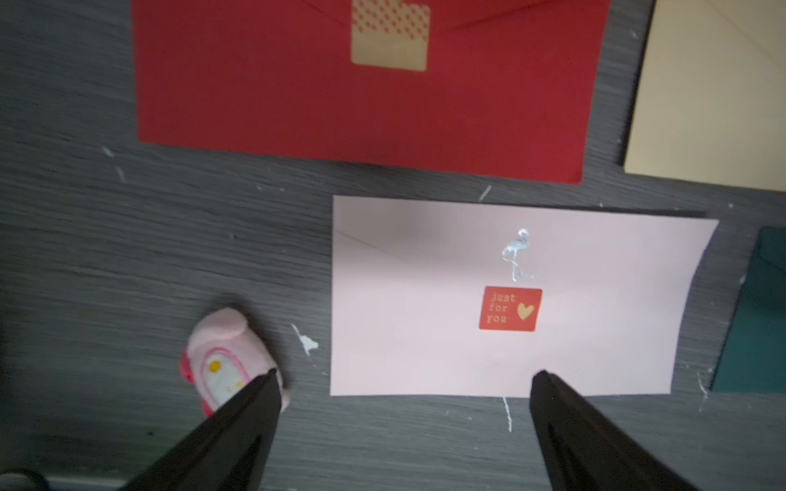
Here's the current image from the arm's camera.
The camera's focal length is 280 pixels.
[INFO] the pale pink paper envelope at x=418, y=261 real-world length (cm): 21.7
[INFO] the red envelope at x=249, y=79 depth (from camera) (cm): 12.9
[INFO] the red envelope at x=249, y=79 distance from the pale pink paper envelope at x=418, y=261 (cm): 11.8
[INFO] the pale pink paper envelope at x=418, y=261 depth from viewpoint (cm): 15.3
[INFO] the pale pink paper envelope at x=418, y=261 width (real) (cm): 11.2
